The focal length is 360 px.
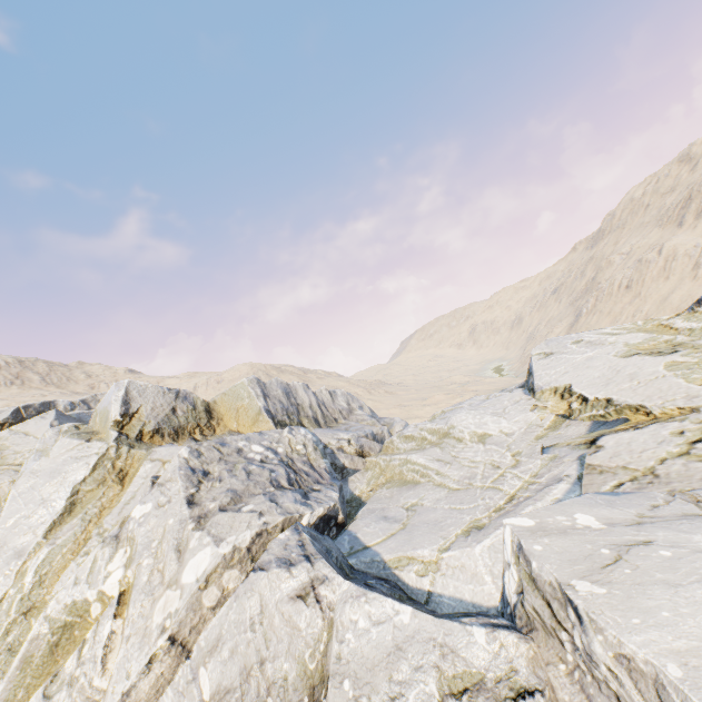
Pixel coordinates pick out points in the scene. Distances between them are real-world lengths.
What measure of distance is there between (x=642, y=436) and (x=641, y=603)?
5503 mm

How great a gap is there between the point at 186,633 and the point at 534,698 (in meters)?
6.25

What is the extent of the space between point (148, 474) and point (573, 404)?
15.9 m

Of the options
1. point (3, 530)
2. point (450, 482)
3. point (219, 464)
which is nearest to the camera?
point (450, 482)

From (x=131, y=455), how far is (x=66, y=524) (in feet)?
10.8

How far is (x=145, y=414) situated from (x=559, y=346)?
62.3ft

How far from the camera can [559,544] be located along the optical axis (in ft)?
14.9

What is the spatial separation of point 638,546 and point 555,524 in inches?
36.9

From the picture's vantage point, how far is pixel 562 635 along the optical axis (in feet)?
13.2

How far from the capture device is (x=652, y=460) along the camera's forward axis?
7189mm

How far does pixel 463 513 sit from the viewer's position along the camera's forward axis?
8.59 m

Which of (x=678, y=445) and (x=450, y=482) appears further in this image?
(x=450, y=482)

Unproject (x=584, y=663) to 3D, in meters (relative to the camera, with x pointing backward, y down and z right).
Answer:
(-3.76, 3.33, 2.47)

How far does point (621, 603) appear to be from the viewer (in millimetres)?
3638

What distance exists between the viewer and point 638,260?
63518mm

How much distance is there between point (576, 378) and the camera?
11057mm

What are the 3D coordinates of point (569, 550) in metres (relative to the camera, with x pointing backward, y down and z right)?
(-4.44, 2.50, 2.72)

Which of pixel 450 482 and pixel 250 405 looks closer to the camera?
pixel 450 482

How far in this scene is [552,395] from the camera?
446 inches

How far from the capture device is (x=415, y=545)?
806 cm

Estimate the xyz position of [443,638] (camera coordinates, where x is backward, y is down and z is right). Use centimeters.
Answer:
(-468, 380, 122)

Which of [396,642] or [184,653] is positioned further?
[184,653]

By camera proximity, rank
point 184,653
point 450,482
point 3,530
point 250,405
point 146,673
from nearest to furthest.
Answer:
point 146,673 → point 184,653 → point 450,482 → point 3,530 → point 250,405
